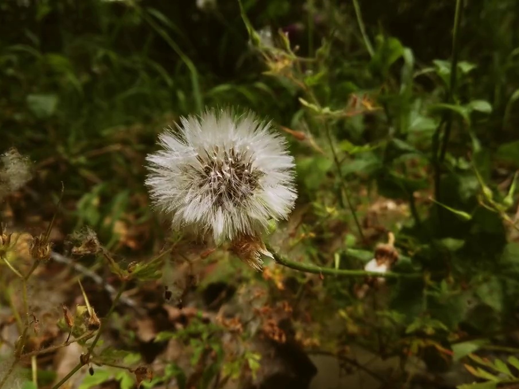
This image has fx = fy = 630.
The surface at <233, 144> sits 14.9 cm from the camera.
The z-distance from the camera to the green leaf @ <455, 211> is 17.1 cm.
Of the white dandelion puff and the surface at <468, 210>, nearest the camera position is the white dandelion puff.
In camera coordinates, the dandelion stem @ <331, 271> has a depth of 16.5 cm.
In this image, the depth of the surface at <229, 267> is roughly 24.0 cm.
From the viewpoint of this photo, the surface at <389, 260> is 18.7 cm away.
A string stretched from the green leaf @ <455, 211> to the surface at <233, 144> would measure 6.4 cm.
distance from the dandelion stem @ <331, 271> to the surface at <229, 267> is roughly 8.4 cm
